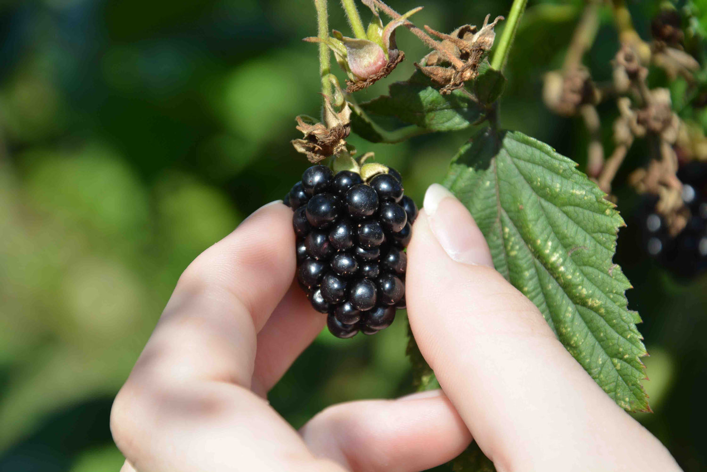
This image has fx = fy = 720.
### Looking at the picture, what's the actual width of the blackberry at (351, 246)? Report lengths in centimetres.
About 1.7 cm

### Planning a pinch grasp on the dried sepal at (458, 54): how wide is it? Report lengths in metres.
About 0.014 m

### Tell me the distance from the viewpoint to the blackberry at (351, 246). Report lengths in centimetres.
About 10.7 cm

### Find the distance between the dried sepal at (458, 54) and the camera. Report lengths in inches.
About 4.1 in

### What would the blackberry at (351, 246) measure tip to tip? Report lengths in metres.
About 0.025 m

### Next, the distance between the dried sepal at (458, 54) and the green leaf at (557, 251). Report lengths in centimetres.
About 3.6 cm

